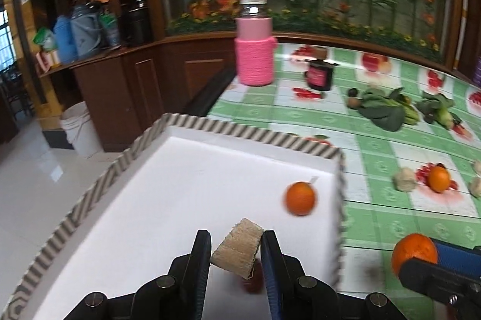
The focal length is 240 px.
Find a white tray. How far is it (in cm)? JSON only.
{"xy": [193, 174], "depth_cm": 26.2}
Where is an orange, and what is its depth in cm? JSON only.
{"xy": [300, 198], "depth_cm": 20.8}
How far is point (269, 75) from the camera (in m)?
0.46
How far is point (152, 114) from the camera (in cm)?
144.5
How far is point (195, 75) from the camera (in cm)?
129.5
